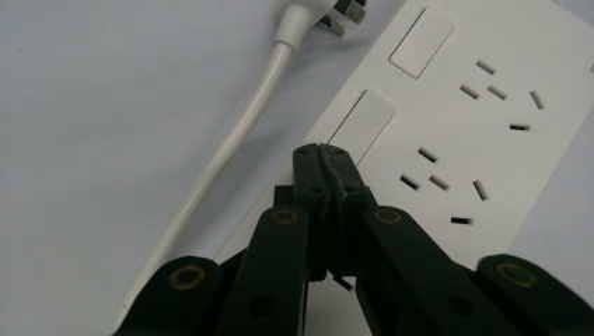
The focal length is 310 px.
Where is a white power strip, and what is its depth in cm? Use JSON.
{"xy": [457, 112], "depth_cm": 11.6}
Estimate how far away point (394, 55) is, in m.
0.119
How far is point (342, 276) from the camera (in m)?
0.081
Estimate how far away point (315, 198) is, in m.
0.078
